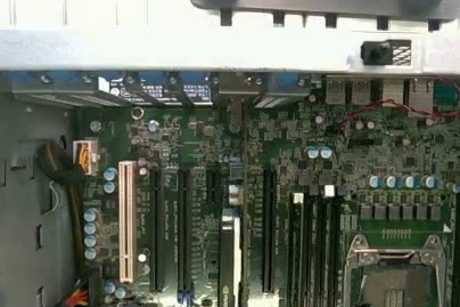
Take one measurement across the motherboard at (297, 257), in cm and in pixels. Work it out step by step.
Physical size ~ 27.2 cm
Edges: (85, 257), (453, 257)
Size in pixels = 453 - 85 = 368 px
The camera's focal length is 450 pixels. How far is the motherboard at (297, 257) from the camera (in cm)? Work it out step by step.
Depth = focal length * physical size / size in pixels = 450 * 27.2 / 368 = 33.3 cm
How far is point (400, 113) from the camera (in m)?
0.33
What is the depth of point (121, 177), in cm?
31.4
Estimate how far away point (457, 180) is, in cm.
33.0
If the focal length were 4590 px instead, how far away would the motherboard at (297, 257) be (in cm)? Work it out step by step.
Depth = focal length * physical size / size in pixels = 4590 * 27.2 / 368 = 339.3 cm
